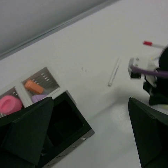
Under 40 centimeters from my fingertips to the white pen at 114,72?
Yes.
